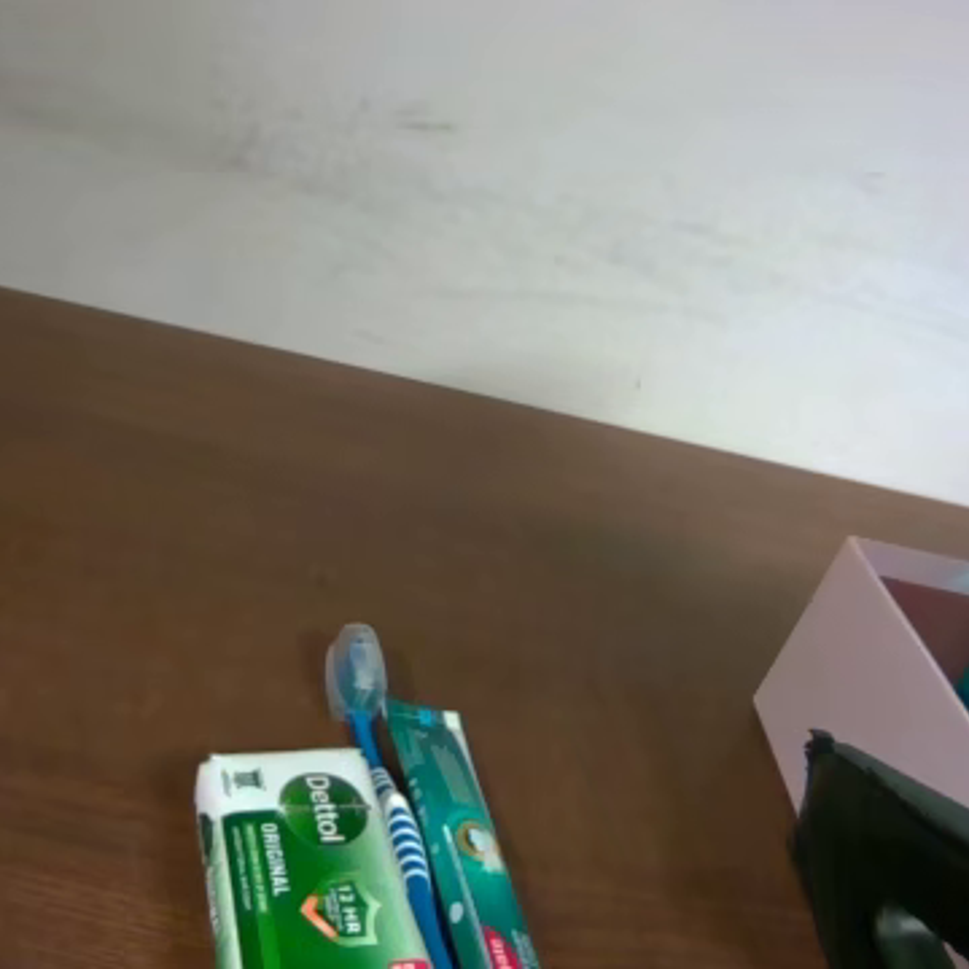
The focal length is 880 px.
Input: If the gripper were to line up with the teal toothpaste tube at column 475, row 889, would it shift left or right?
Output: Right
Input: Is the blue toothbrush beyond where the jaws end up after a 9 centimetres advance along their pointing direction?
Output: Yes
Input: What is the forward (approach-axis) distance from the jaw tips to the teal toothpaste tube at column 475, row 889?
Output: Approx. 11.2 centimetres
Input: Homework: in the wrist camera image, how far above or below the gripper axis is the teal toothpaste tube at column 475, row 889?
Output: Down 15.2 centimetres
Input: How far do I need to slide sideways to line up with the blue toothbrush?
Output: Left 1.0 centimetres
